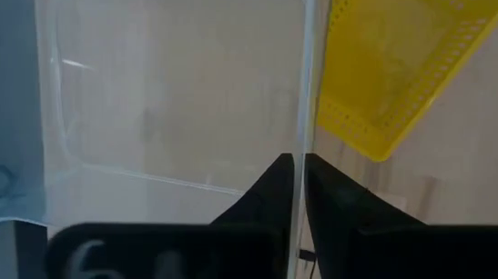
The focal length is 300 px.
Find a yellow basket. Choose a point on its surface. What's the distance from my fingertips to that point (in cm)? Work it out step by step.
Where the fingertips would meet: pixel (303, 169), depth ≈ 11.0 cm
Yellow basket: pixel (418, 7), depth ≈ 26.3 cm
Ahead = object depth - fingertip depth = 26.3 - 11.0 = 15.3 cm
Right of the fingertips ≈ 11.8 cm
Down from the fingertips ≈ -11.9 cm
Straight-line distance = sqrt(ahead^2 + right^2 + down^2) = sqrt(15.3^2 + 11.8^2 + (-11.9)^2) = 22.7 cm
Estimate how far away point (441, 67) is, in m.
0.237
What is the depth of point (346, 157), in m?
0.304
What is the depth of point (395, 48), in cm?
27.3
